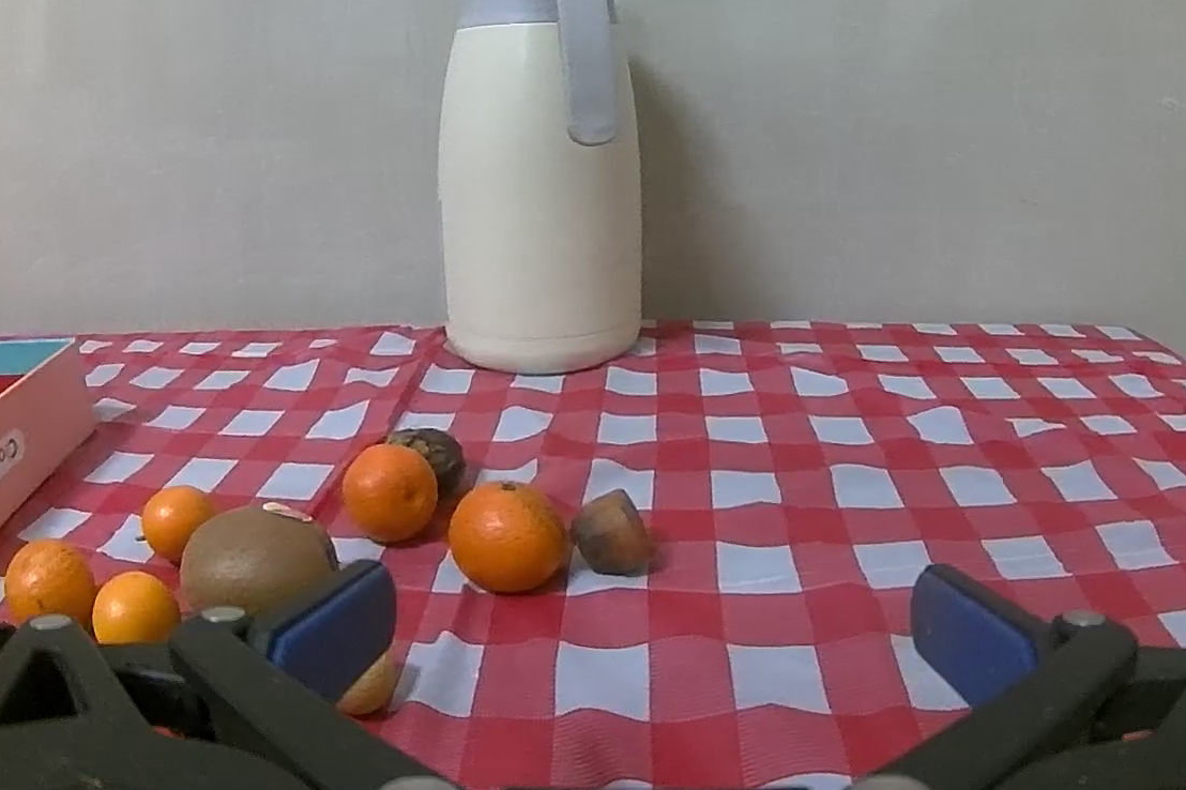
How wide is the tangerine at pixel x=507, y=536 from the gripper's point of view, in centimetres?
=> around 4 cm
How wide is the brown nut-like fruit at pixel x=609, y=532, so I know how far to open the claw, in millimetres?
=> around 26 mm
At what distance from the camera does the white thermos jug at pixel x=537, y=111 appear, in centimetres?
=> around 42 cm
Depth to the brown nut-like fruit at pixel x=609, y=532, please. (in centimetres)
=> around 28 cm
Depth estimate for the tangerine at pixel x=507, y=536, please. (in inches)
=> around 11 in
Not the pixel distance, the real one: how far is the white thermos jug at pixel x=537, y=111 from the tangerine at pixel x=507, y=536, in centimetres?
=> around 26 cm
